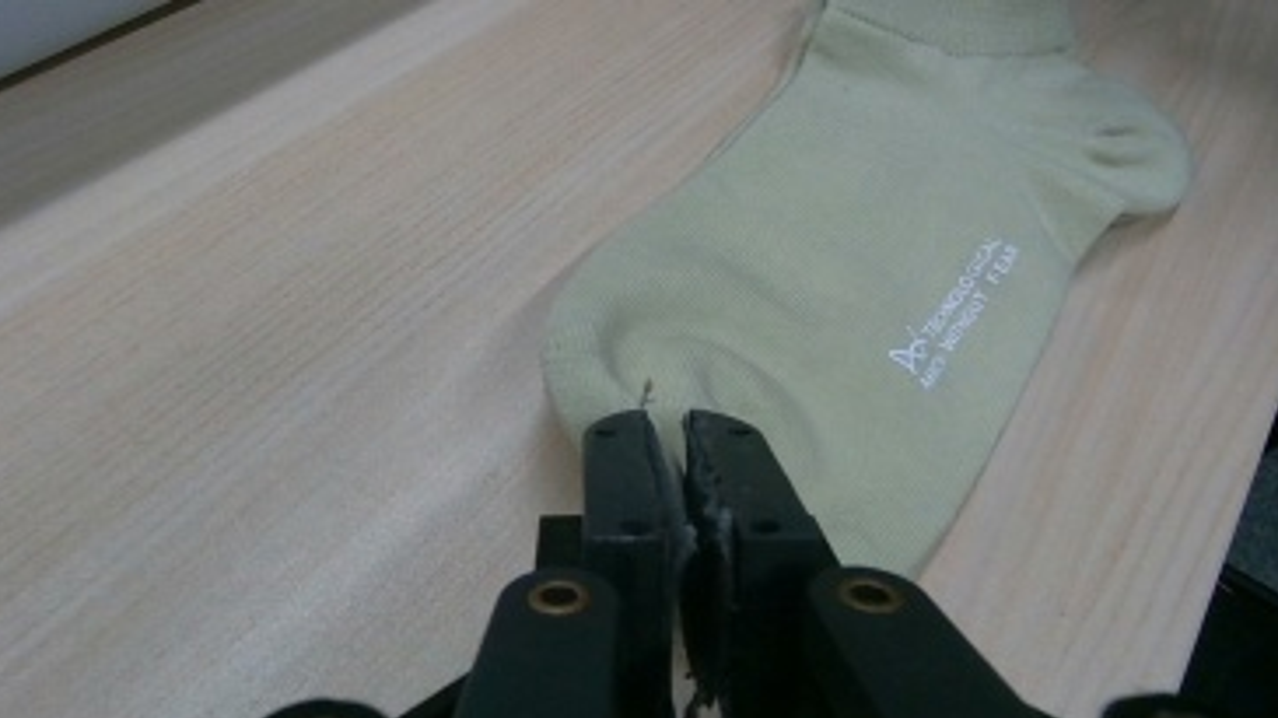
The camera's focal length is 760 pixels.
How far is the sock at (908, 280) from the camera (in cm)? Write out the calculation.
Actual size ≈ 7.9 cm
Endpoints: (722, 150), (1032, 367)
Apparent size = √((1032 - 722)² + (367 - 150)²) = 378 px
Distance = focal length · actual size / apparent size = 760 · 7.9 / 378 = 15.9 cm
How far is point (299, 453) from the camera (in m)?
0.12
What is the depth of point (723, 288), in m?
0.14
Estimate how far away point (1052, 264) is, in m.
0.17
